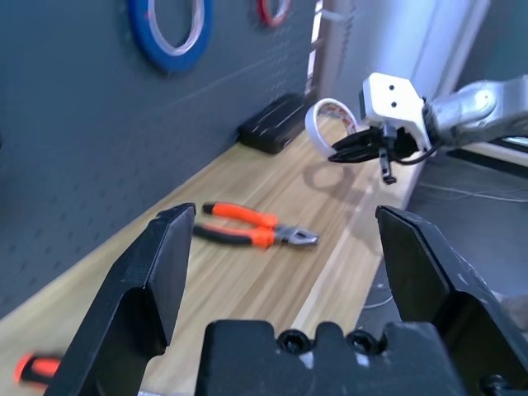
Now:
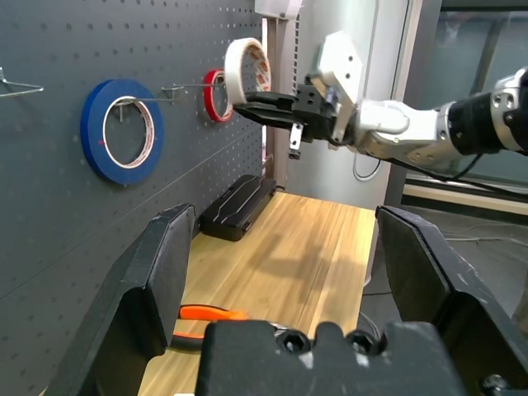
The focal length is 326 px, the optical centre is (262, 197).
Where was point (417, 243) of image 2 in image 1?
on the gripper
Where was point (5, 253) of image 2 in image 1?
[54, 116]
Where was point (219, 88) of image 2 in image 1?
out of view
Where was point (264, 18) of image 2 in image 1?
out of view
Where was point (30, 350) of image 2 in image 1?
[76, 216]
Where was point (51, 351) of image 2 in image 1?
[94, 223]
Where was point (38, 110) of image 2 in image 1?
out of view
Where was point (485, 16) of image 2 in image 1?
out of view
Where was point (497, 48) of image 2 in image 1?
out of view
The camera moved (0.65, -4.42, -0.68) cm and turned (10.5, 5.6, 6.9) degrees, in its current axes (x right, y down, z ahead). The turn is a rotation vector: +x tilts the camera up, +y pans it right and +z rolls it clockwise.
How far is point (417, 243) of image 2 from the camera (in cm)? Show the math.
Match in image 1: it moves with the camera, so can't triangulate
Depth by eye ≈ 9.4 cm
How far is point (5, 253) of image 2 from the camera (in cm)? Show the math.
Match in image 1: (54, 116)
Lens distortion: small
Corrected for the turn = (54, 116) rotated by (-10.5, -5.6, -6.9) degrees = (6, 202)
Shift in y = 202 - 253 = -51 px
Pixels from centre = 202 - 197 = 5 px
Depth = (focal length × move down - pixels from centre × move ahead) / shift = (326 × (-4.42) - 5 × (-0.68)) / (-51) = (-1440.92 - (-3.4)) / (-51) = -1437.52 / (-51) = 28.2 cm
